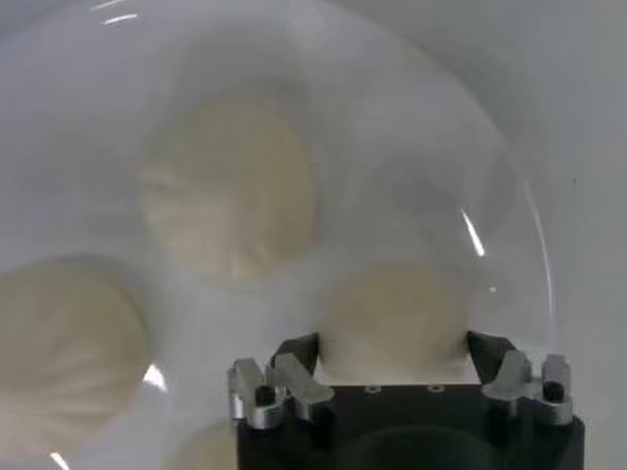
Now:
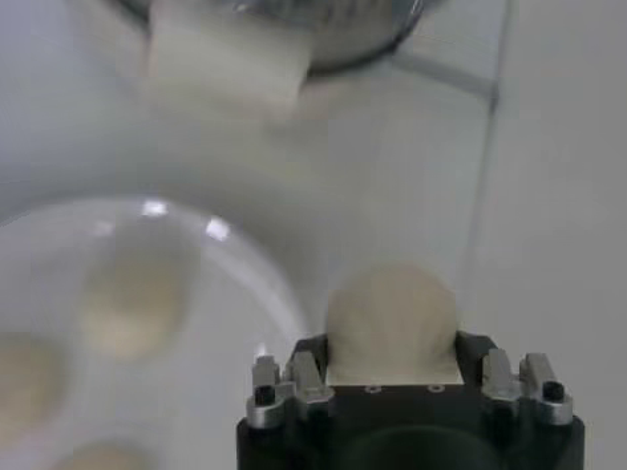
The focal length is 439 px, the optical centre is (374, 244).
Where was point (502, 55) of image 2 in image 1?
out of view
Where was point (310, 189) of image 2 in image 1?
out of view
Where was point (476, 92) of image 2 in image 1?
out of view
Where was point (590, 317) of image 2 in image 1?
out of view
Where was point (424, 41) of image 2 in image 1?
out of view
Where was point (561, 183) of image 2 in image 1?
out of view
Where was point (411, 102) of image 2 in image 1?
out of view
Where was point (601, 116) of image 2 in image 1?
out of view
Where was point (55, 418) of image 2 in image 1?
[153, 393]
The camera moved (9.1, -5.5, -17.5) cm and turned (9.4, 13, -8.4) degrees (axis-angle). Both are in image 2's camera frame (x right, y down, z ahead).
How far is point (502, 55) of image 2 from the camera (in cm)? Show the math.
In image 1: out of view, so can't triangulate
Depth ≈ 57.7 cm
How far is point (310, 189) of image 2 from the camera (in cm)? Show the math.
In image 1: out of view, so can't triangulate
Depth ≈ 45.0 cm
